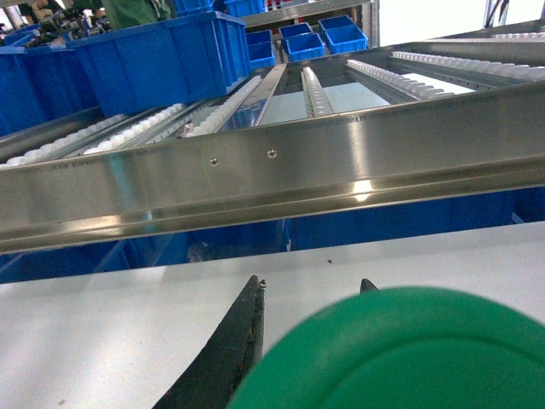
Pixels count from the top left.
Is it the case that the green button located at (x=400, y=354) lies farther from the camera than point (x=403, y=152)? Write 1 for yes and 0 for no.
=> 0
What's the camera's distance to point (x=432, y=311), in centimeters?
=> 5.9
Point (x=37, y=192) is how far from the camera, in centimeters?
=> 35.2
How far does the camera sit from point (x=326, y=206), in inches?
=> 13.7
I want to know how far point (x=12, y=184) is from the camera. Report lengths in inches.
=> 13.7
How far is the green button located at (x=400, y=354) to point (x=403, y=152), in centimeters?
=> 28.8
